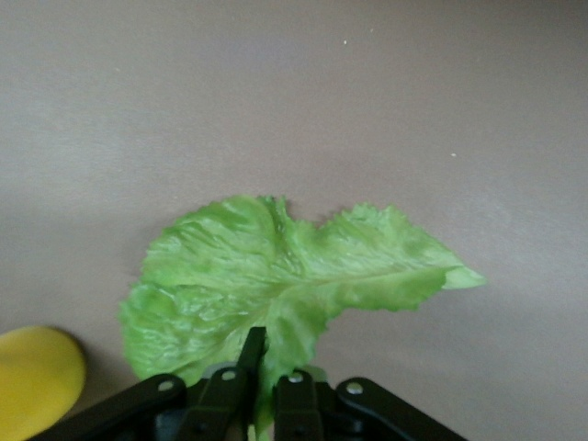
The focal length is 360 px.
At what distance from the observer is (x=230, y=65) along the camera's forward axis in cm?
18.3

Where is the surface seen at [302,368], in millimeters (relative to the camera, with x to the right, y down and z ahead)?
(2, 50, 121)

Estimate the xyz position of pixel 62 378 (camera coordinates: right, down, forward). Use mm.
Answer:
(-105, 71, 159)

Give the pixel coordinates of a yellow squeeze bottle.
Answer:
(37, 377)

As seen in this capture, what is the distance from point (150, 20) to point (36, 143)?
3.36 inches

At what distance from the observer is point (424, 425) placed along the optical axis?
94 millimetres

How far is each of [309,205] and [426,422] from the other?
4.34 inches

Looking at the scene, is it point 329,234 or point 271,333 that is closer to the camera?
point 271,333

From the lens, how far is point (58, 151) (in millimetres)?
178

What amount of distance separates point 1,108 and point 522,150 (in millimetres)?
270

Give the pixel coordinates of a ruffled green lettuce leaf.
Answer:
[286, 277]

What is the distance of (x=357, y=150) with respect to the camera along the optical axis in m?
0.18

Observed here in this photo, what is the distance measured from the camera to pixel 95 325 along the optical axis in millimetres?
174

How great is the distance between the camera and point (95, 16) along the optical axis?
0.595 feet

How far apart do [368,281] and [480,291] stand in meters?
0.07

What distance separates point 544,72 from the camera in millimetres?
190

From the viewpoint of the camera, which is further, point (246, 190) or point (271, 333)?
point (246, 190)

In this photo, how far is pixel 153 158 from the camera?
0.18 meters

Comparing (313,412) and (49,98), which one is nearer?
(313,412)
